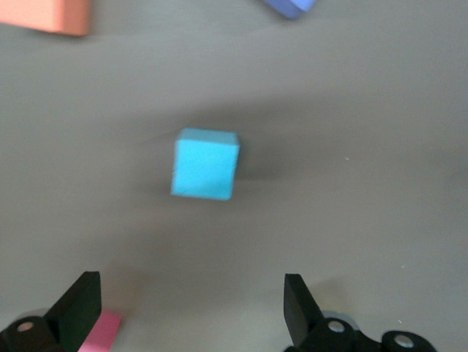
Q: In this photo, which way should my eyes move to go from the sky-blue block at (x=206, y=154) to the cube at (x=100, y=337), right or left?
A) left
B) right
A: A)
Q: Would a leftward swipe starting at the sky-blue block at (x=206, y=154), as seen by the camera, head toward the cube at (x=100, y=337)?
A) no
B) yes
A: B)
